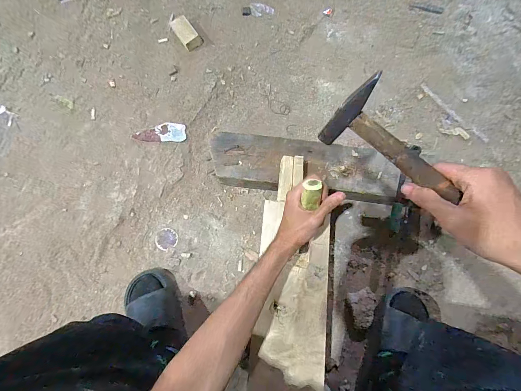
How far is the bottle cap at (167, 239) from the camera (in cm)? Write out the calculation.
Opposite edges: (166, 227), (166, 251)
Actual size: about 5.8 cm
Apparent size = 251 - 227 = 24 px
Focal length: about 280 px
Distance = focal length * actual size / apparent size = 280 * 5.8 / 24 = 67.7 cm
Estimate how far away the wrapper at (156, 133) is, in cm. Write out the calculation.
Opposite edges: (132, 135), (186, 135)
Actual size: about 14.5 cm
Apparent size = 186 - 132 = 54 px
Distance = focal length * actual size / apparent size = 280 * 14.5 / 54 = 75.2 cm
